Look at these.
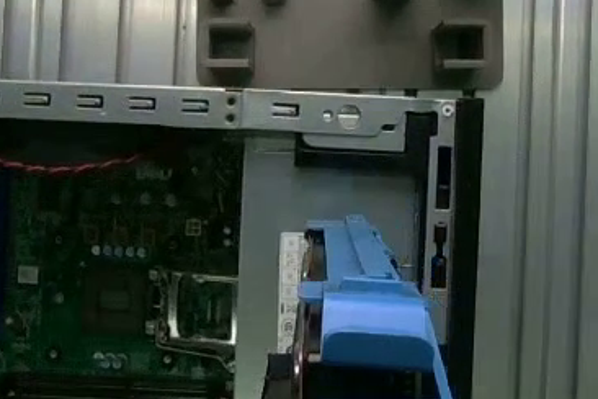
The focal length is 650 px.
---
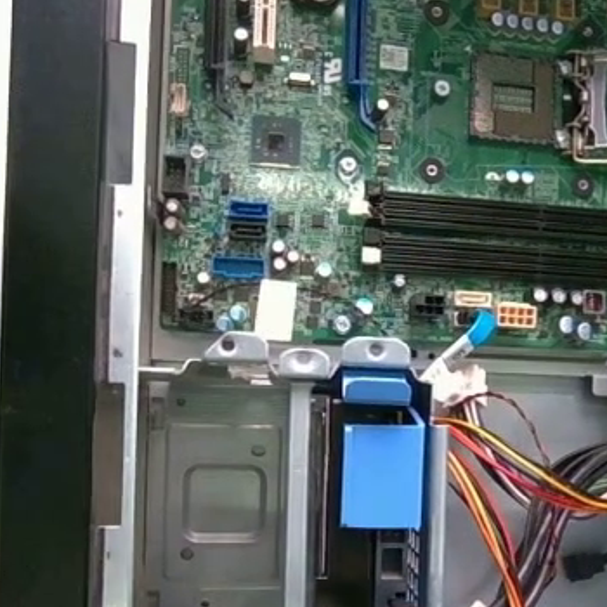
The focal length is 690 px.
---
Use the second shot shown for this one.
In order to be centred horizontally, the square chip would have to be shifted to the left.
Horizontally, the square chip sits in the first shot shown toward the left.
